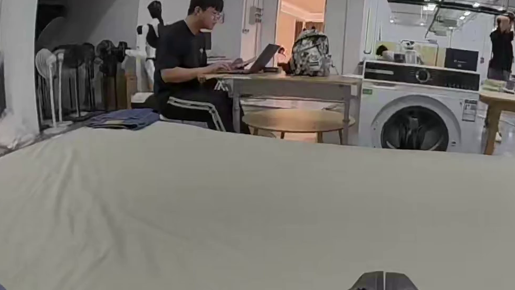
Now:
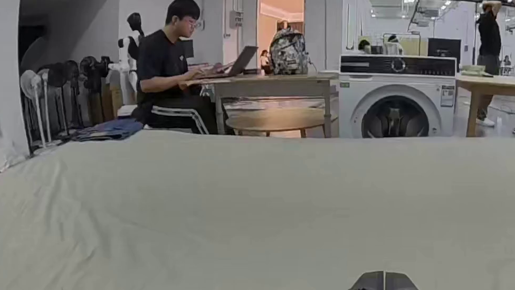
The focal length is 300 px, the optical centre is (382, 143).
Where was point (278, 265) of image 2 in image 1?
[309, 283]
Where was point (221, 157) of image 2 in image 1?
[236, 155]
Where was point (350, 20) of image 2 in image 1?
[369, 25]
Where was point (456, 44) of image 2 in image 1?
[473, 55]
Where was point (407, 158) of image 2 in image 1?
[433, 174]
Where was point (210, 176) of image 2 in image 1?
[231, 178]
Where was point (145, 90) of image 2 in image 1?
[165, 79]
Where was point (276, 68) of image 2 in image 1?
[298, 69]
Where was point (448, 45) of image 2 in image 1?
[465, 56]
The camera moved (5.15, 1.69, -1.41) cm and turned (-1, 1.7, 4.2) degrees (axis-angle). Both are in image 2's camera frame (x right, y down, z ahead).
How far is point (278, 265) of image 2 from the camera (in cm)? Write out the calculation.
In image 1: (309, 283)
Lens distortion: too large to triangulate
Depth ≈ 38.3 cm
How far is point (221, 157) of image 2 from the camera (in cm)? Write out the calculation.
In image 1: (236, 155)
Lens distortion: too large to triangulate
Depth ≈ 78.5 cm
